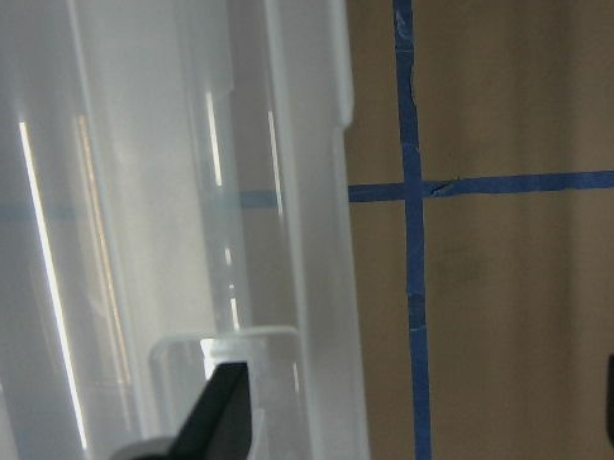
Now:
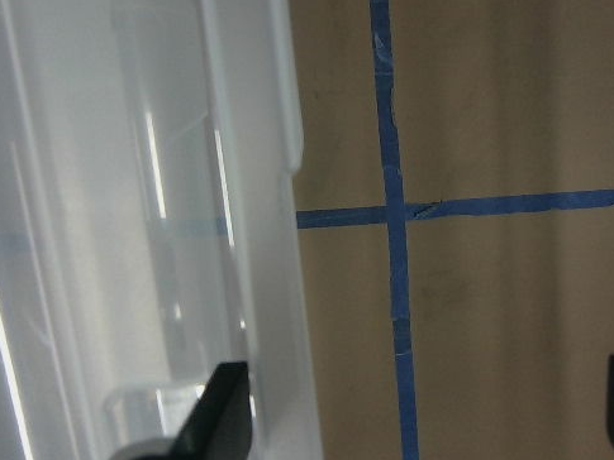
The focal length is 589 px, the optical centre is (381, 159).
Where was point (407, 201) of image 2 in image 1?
[424, 178]
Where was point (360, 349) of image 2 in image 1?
[375, 324]
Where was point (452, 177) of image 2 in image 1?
[469, 155]
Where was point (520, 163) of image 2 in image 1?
[537, 142]
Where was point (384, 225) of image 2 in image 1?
[401, 202]
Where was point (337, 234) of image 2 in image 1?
[354, 210]
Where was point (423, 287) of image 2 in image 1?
[438, 264]
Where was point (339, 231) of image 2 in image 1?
[357, 208]
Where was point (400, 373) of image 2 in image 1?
[414, 348]
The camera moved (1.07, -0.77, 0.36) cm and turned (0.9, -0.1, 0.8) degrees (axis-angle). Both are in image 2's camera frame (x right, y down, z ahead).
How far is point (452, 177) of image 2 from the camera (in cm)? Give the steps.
In image 1: (469, 155)
Lens distortion: small
With the camera's turn undone = (469, 155) rotated by (-0.9, 0.1, -0.8) degrees = (470, 163)
Shift in x = 470 - 452 = 18 px
Pixels from centre = 470 - 381 = 89 px
Depth = (focal length · move right - pixels from centre · move ahead) / shift = (589 · 1.07 - 89 · 0.36) / 18 = (630.23 - 32.04) / 18 = 598.19 / 18 = 33.2 cm
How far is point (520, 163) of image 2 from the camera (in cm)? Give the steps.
In image 1: (537, 142)
Lens distortion: small
With the camera's turn undone = (537, 142) rotated by (-0.9, 0.1, -0.8) degrees = (538, 149)
Shift in x = 538 - 520 = 18 px
Pixels from centre = 538 - 381 = 157 px
Depth = (focal length · move right - pixels from centre · move ahead) / shift = (589 · 1.07 - 157 · 0.36) / 18 = (630.23 - 56.52) / 18 = 573.71 / 18 = 31.9 cm
